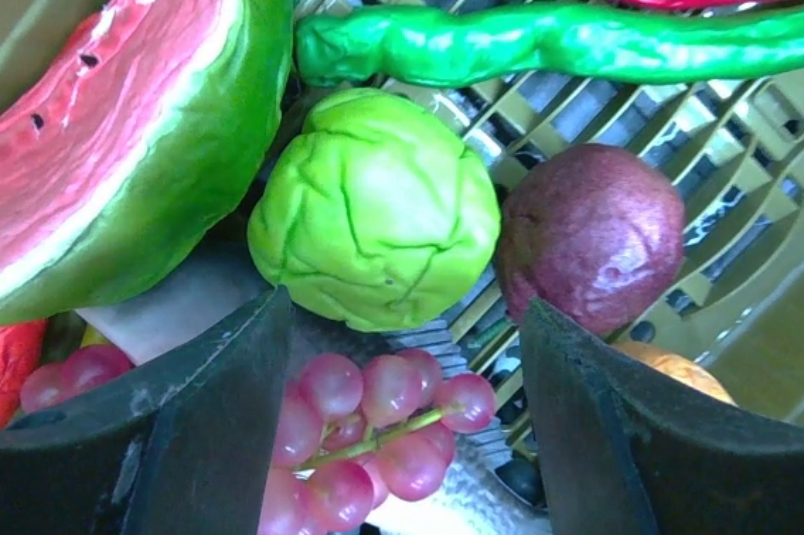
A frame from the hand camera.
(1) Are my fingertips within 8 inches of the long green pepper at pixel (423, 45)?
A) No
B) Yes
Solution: B
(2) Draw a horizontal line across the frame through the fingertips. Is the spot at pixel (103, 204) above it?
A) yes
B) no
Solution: A
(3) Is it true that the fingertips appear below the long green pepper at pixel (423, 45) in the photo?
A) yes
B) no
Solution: A
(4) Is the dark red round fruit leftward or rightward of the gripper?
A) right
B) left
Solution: A
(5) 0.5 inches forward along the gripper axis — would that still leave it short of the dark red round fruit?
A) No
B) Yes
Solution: B
